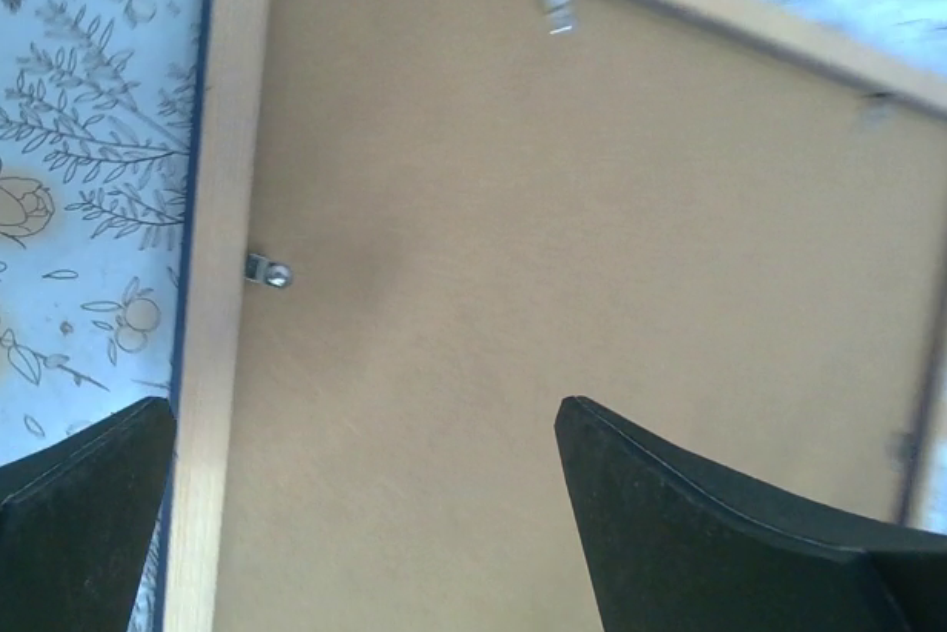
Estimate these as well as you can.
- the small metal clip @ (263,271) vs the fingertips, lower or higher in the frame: higher
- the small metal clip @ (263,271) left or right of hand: left
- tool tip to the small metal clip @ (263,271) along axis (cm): 6
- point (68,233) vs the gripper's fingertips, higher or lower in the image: higher
